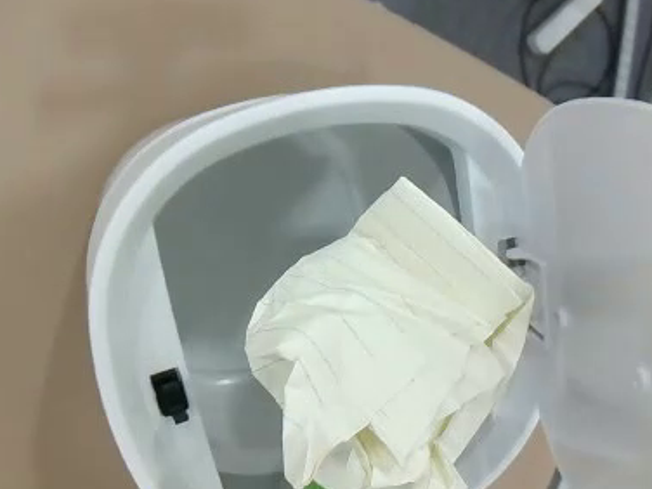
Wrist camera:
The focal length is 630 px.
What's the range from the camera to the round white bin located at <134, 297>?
5.6 in
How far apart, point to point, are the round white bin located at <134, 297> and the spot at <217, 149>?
1.5 in
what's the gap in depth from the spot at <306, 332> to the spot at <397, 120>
1.9 in
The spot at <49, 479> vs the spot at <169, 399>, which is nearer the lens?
the spot at <169, 399>
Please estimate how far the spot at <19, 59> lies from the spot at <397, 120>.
6.8 in
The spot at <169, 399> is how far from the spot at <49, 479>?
6.7 in
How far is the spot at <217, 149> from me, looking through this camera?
5.6 in
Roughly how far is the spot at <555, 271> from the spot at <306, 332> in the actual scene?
3.1 in
